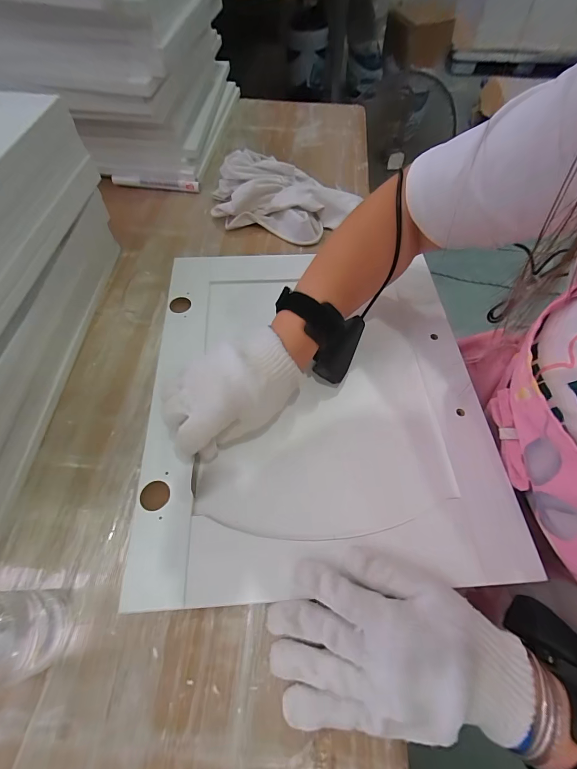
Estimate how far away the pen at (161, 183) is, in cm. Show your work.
Opposite edges: (111, 182), (200, 186)
Physical size parallel to the image plane ≈ 14.3 cm
Size in the image = sqrt((200 - 111)^2 + (186 - 182)^2) = 89 px
Focal length ≈ 330 px
Depth = focal length * physical size / size in the image = 330 * 14.3 / 89 = 53.0 cm
